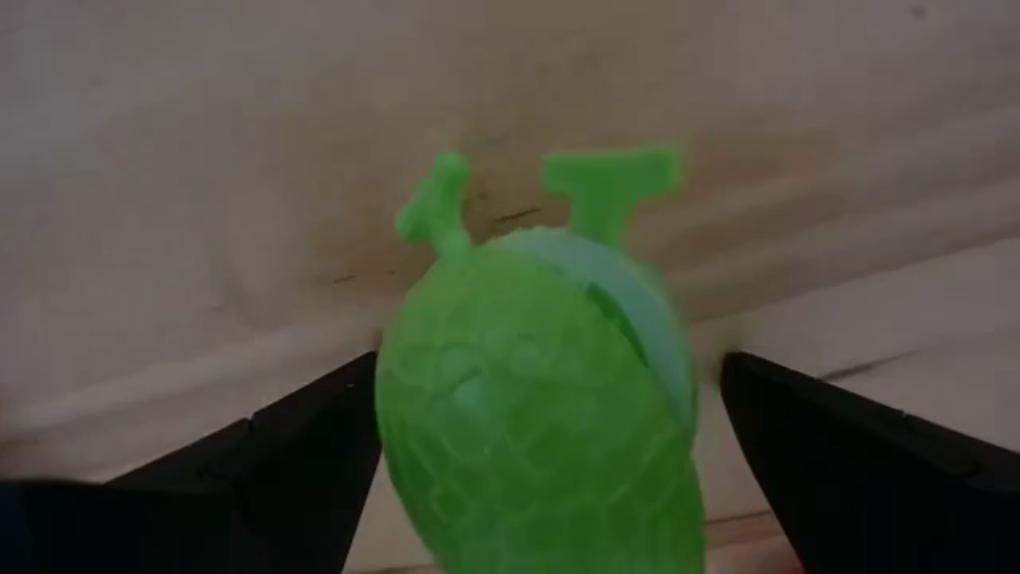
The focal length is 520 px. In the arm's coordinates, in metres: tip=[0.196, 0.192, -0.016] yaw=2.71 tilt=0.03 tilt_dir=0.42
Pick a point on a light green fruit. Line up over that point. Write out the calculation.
Light green fruit: at (536, 389)
Where the gripper would land: (561, 382)
Error right in the picture ≈ -0.006 m
Error up in the picture ≈ 0.020 m
Picture right, in the arm's axes = (cos(yaw), sin(yaw)) = (cos(2.71), sin(2.71)) = (-0.908, 0.418)
Picture up, in the arm's axes = (-sin(yaw), cos(yaw)) = (-0.418, -0.908)
Move = error right × picture right + error up × picture up = -0.006 × (-0.908, 0.418) + 0.020 × (-0.418, -0.908) = (-0.003, -0.021) m
Target = tip + move = (0.196, 0.192) + (-0.003, -0.021) = (0.193, 0.171) m
Length of the move = √((-0.003)² + (-0.021)²) = 0.021 m
Lined up to begin with (within 0.02 m)? 0.021 ≥ 0.02, so no
